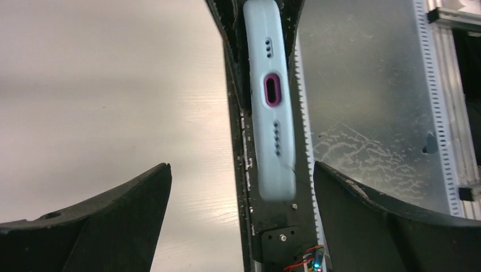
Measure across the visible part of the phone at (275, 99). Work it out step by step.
Physical size ≈ 1.2 cm
Endpoints: (251, 102), (290, 98)
Size in pixels = √((290 − 251)² + (102 − 98)²) = 39 px
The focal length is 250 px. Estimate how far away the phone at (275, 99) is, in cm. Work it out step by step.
Depth = focal length × physical size / size in pixels = 250 × 1.2 / 39 = 7.7 cm
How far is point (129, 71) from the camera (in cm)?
35.0
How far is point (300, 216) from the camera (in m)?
0.406
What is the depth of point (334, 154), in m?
0.447
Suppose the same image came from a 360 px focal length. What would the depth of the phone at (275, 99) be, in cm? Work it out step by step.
Depth = focal length × physical size / size in pixels = 360 × 1.2 / 39 = 11.1 cm
